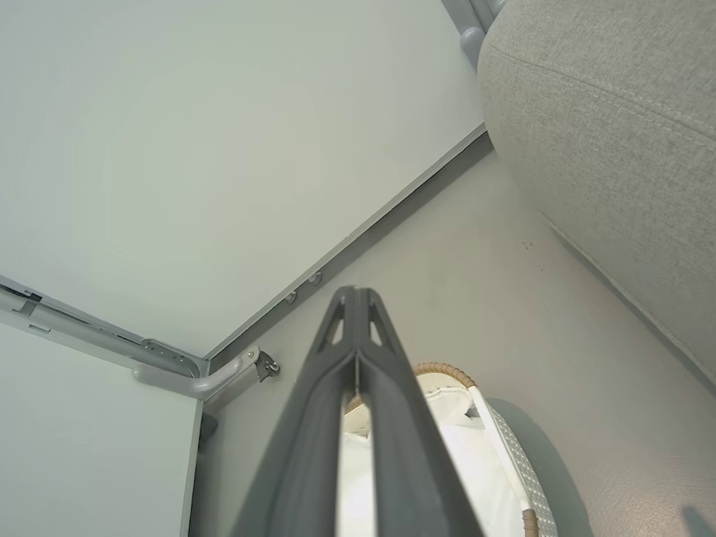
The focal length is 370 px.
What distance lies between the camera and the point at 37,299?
0.814 metres

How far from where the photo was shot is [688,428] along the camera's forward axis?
370 mm

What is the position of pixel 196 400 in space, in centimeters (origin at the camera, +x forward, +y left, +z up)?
(92.2, 42.5, -34.6)

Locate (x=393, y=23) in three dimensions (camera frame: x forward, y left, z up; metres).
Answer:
(0.623, -0.058, 0.403)

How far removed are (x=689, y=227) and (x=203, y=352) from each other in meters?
1.071

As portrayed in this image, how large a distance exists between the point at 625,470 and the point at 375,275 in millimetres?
573

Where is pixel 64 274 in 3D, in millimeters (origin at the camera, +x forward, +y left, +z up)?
(795, 669, -13)

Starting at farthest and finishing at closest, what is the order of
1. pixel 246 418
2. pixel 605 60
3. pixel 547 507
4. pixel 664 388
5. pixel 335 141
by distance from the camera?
pixel 246 418 > pixel 335 141 > pixel 664 388 > pixel 547 507 > pixel 605 60

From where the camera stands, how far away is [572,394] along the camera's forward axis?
1.520ft

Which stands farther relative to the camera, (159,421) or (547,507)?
(159,421)

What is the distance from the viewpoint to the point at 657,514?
1.140 feet

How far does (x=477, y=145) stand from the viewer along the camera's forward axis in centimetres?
85.3

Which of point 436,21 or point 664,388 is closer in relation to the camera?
point 664,388

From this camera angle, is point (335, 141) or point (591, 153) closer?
point (591, 153)

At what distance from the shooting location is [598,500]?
386 mm

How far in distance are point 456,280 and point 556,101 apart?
1.387 feet

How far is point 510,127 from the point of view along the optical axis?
0.375 m

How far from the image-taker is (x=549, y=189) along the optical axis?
0.364 metres

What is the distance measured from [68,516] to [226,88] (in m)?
0.783

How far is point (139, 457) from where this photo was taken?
2.332 ft

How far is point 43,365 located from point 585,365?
95.6 centimetres

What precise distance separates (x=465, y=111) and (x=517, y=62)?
41.7 centimetres

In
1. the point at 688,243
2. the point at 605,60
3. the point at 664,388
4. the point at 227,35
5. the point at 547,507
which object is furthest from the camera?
the point at 227,35
